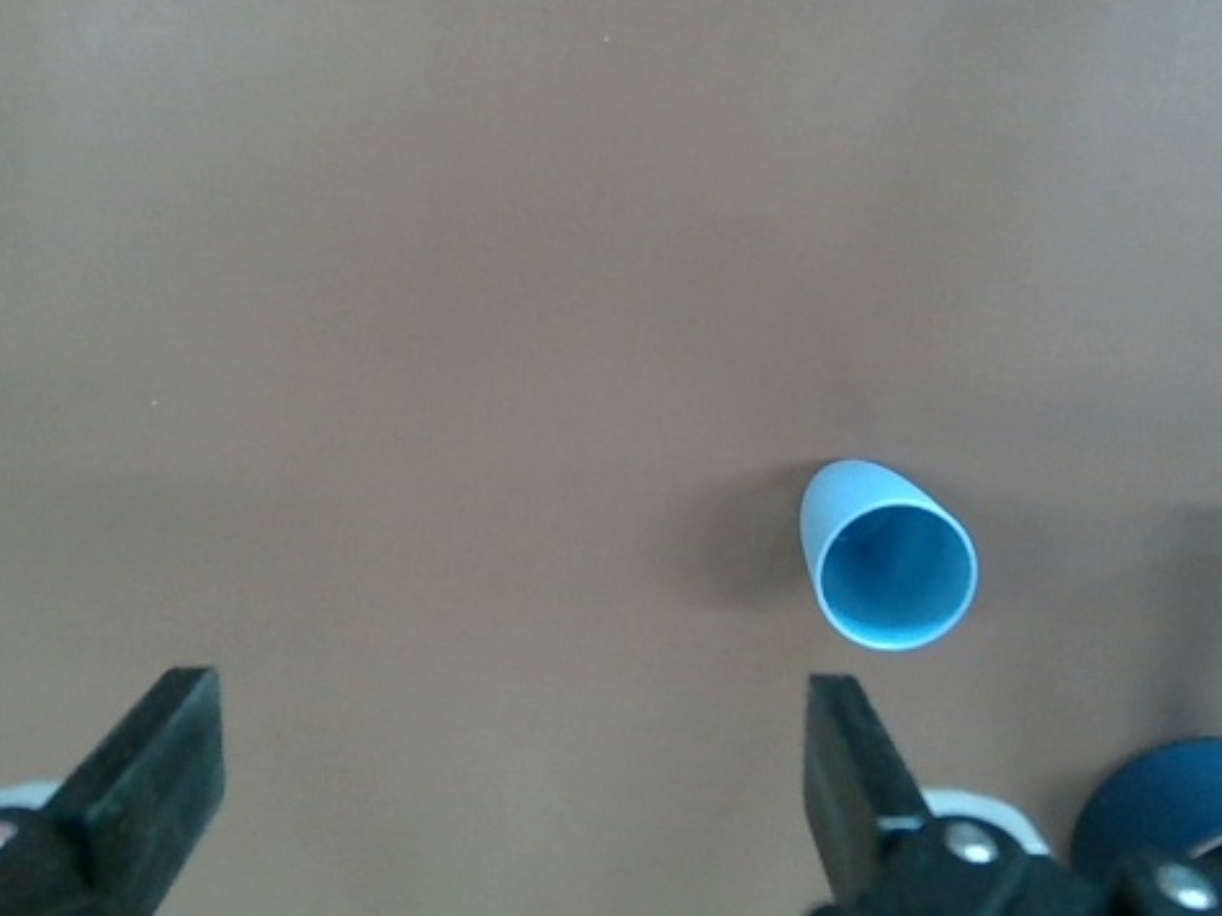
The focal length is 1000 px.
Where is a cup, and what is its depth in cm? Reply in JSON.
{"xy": [893, 562], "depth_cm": 55.1}
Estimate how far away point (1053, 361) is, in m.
0.567
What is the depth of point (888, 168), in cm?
55.0
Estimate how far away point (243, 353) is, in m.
0.581
